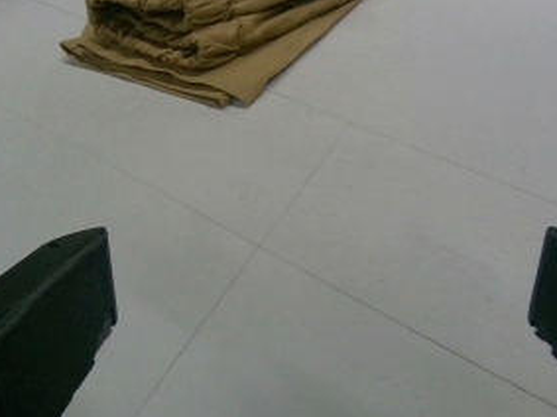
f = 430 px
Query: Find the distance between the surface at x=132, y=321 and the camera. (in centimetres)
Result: ~18.9 cm
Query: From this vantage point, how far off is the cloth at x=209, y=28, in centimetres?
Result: ~26.1 cm
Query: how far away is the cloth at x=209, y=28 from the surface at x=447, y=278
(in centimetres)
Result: ~19.7 cm
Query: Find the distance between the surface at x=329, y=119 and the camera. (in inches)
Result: ~9.8 in
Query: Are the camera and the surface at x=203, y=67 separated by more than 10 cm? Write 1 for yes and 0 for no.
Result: 1
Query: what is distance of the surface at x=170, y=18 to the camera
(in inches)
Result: ~10.4 in
